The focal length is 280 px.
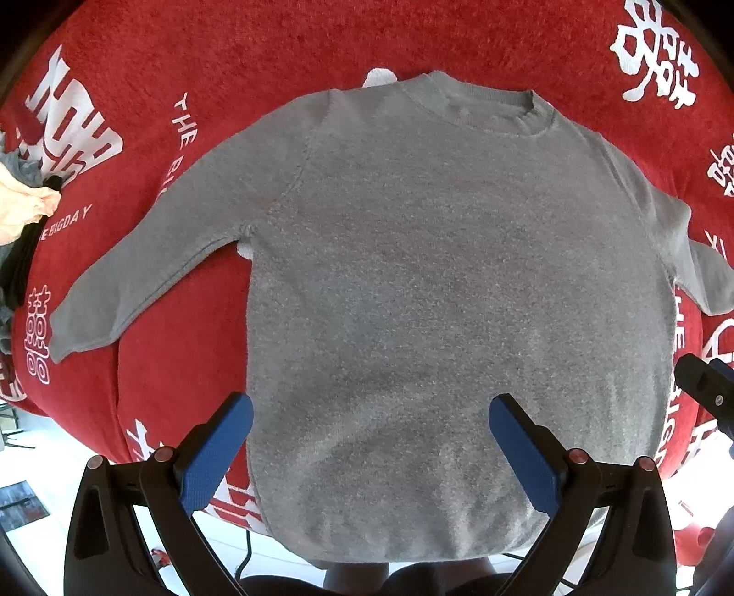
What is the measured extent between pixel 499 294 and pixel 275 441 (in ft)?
0.639

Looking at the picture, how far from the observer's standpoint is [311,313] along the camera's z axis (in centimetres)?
19.3

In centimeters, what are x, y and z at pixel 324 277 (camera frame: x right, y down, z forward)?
(-3.1, -2.4, 19.5)

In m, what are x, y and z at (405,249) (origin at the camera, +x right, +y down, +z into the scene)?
(0.026, -0.044, 0.196)

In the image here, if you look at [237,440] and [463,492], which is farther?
[463,492]

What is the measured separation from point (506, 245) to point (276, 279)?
17.3cm

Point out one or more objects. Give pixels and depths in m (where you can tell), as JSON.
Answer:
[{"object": "grey sweater", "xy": [436, 256], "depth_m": 0.194}, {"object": "red cloth", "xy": [192, 60]}]

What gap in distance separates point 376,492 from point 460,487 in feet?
0.206

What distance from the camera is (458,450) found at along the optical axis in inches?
7.00

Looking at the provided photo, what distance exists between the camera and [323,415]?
0.183 meters

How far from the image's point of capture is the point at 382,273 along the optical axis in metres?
0.194

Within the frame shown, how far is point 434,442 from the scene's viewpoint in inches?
7.04

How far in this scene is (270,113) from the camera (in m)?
0.233

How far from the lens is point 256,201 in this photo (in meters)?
0.211

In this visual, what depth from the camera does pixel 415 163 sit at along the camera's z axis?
0.683ft

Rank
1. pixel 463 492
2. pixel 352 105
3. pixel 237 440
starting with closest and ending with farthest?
pixel 237 440 → pixel 463 492 → pixel 352 105

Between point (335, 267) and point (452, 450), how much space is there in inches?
6.06

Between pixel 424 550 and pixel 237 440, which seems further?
pixel 424 550
